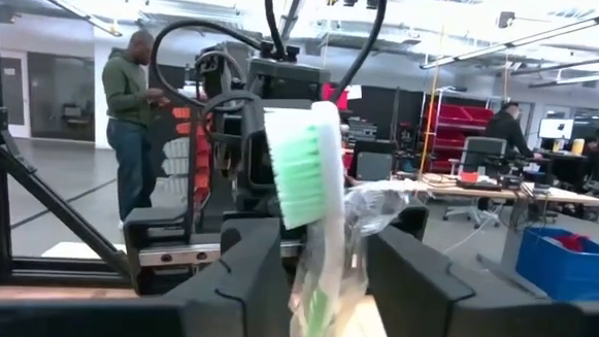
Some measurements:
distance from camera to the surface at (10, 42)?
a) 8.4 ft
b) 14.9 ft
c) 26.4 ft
b) 14.9 ft
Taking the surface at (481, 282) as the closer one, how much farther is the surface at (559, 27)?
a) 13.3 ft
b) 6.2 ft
a) 13.3 ft
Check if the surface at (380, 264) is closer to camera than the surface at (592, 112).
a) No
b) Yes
b) Yes
